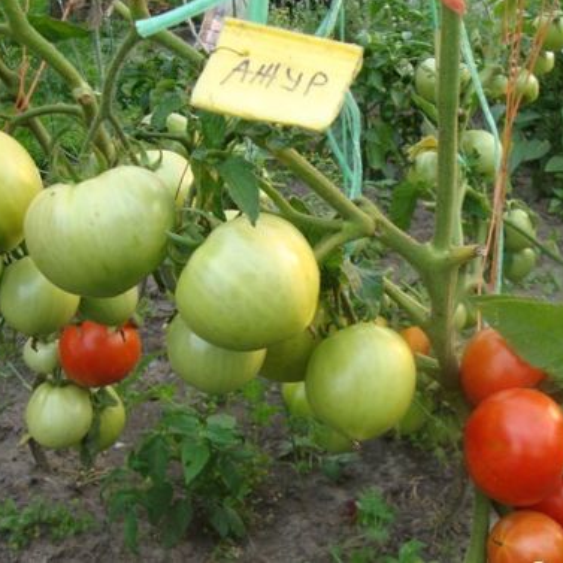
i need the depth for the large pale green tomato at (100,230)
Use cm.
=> 65.0 centimetres.
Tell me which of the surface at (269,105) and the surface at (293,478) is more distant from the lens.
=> The surface at (293,478).
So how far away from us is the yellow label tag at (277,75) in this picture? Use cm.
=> 66.4 centimetres.
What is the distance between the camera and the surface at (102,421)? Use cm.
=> 116.8 centimetres.
